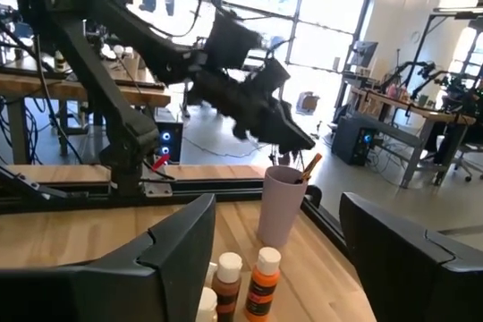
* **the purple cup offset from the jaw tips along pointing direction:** 33.9 cm
